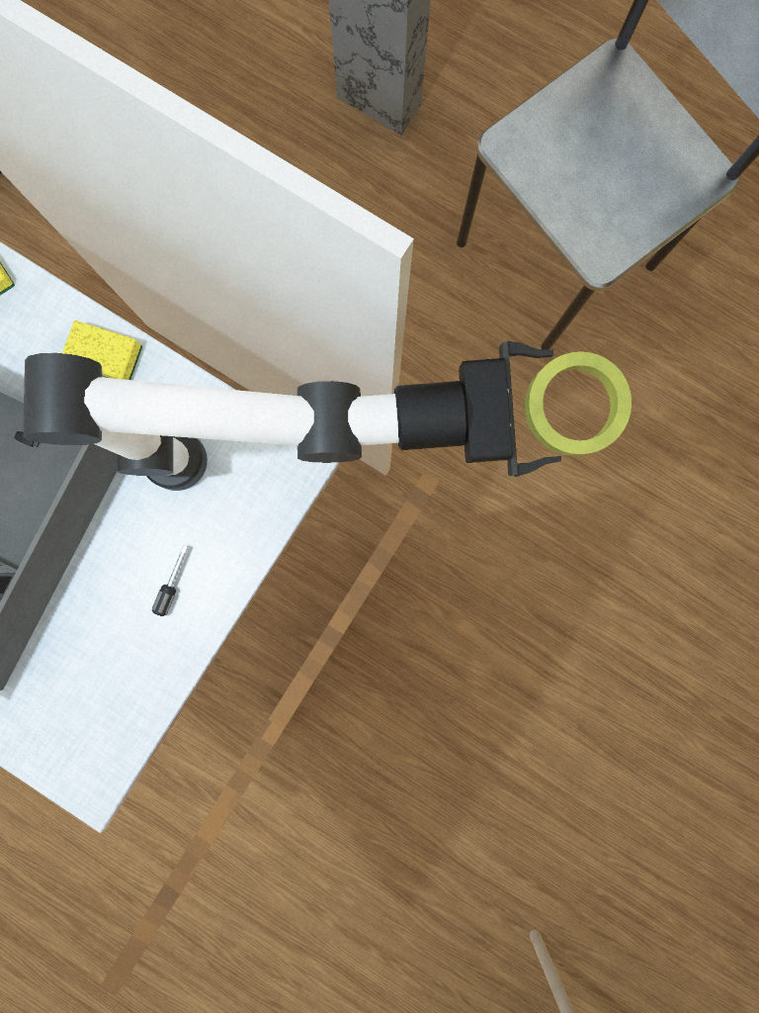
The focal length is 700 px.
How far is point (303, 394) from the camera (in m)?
0.702
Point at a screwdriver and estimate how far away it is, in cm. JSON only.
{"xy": [168, 589], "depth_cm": 97.5}
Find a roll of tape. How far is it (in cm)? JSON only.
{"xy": [613, 387], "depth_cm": 71.2}
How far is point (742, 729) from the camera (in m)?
1.860
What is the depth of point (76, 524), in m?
0.965
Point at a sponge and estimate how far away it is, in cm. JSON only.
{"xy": [104, 349], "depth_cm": 99.6}
